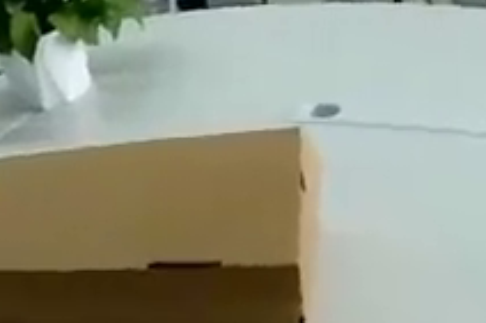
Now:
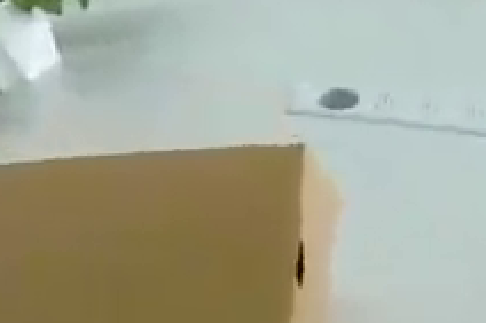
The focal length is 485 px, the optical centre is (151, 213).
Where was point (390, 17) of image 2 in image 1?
[369, 46]
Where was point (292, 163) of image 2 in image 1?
[292, 138]
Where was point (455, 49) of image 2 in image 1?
[419, 70]
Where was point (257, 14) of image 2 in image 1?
[258, 46]
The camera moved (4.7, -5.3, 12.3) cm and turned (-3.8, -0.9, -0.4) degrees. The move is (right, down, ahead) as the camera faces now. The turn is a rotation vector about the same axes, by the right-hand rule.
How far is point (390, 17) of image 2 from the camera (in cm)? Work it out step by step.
Match in image 1: (369, 46)
Lens distortion: too large to triangulate
Depth ≈ 55.5 cm
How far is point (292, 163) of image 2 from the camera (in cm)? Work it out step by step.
Match in image 1: (292, 138)
Lens distortion: too large to triangulate
Depth ≈ 19.1 cm
